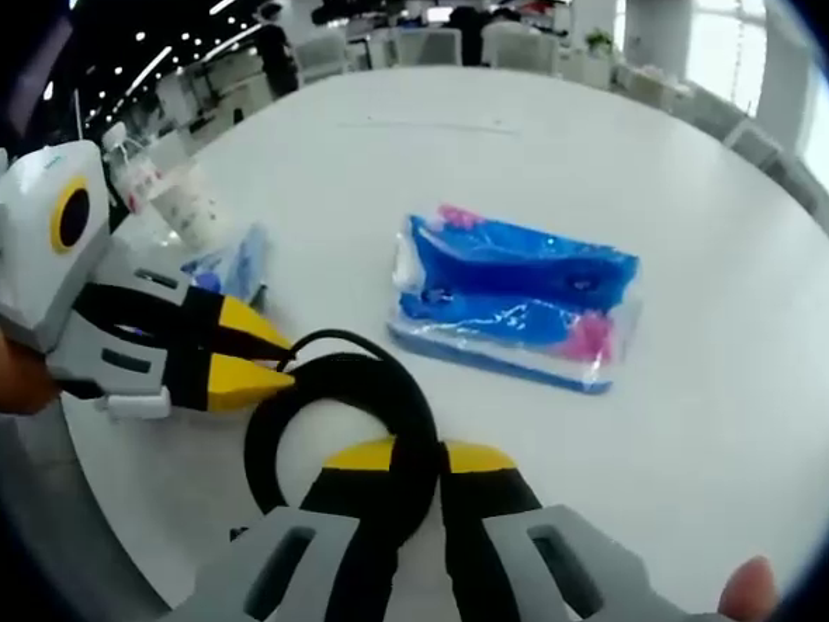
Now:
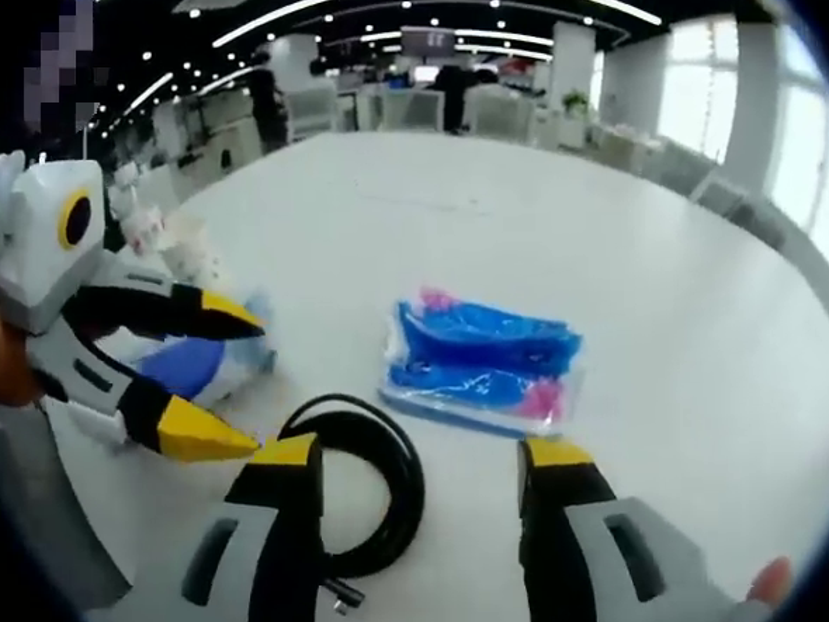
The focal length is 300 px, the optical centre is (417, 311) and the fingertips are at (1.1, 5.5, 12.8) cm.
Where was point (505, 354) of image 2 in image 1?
[544, 279]
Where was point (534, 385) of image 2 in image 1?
[580, 319]
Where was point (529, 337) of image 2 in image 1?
[572, 257]
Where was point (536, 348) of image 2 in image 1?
[581, 273]
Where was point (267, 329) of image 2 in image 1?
[262, 264]
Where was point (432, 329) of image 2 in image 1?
[453, 247]
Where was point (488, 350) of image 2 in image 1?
[522, 273]
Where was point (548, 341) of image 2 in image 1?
[597, 263]
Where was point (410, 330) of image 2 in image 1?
[426, 249]
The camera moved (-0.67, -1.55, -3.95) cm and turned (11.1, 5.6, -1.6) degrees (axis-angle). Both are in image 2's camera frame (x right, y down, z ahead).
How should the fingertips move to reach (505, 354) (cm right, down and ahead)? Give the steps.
Same point in image 1: (544, 279)
Lens distortion: too large to triangulate
Depth by eye ≈ 19.8 cm
Right of the camera ≈ 6.0 cm
Down from the camera ≈ 3.0 cm
Offset = (right, down, depth) − fingertips = (6.0, 3.0, 19.8) − (1.1, 5.5, 12.8) = (4.9, -2.5, 7.0) cm
Between the fingers? no
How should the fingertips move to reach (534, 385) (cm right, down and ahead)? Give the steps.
Same point in image 1: (580, 319)
Lens distortion: too large to triangulate
Depth by eye ≈ 19.2 cm
Right of the camera ≈ 8.1 cm
Down from the camera ≈ 5.1 cm
Offset = (right, down, depth) − fingertips = (8.1, 5.1, 19.2) − (1.1, 5.5, 12.8) = (7.0, -0.4, 6.4) cm
Between the fingers? no
